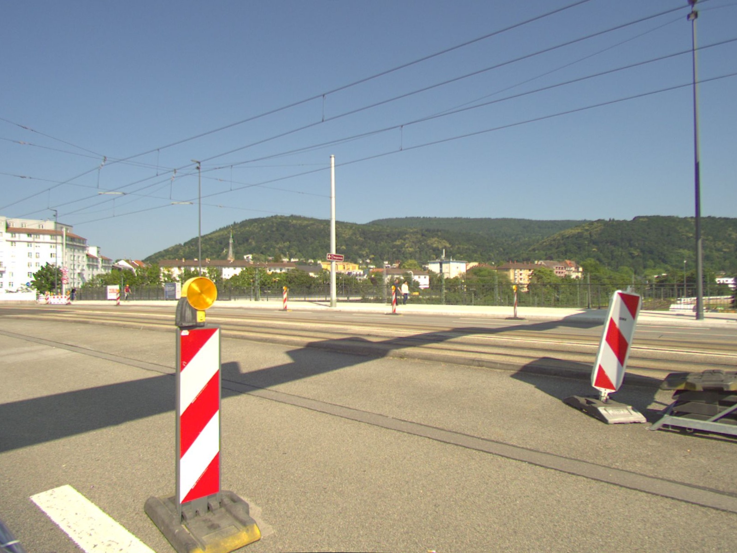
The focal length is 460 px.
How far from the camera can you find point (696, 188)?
18.6m

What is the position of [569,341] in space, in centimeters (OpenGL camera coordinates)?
(399, -126, -947)

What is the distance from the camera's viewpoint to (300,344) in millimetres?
9493

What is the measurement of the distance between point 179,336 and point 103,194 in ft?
34.2

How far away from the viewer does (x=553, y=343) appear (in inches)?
365

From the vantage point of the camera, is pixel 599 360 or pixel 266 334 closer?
pixel 599 360

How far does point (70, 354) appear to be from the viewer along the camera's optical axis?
930cm

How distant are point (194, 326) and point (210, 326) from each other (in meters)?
0.50

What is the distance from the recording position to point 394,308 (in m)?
29.3

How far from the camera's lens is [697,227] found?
18.6 meters

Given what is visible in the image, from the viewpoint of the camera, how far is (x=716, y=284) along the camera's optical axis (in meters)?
21.9

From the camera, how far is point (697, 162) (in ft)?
61.2

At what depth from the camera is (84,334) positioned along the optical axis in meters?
13.1

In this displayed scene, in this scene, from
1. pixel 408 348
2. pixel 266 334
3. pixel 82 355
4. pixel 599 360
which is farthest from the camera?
pixel 266 334

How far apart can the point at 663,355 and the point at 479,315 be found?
15343mm

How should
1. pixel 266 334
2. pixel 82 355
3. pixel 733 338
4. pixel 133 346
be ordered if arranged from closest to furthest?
pixel 82 355 < pixel 133 346 < pixel 266 334 < pixel 733 338

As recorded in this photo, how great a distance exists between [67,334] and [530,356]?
12.7 metres

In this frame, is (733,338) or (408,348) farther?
(733,338)

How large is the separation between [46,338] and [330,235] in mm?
19389

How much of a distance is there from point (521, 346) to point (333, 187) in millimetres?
22785

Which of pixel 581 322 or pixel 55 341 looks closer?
pixel 55 341

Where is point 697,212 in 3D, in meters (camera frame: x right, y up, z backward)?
(12.59, 2.40, -18.60)

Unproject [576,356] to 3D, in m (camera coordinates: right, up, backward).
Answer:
(3.35, -1.26, -7.70)
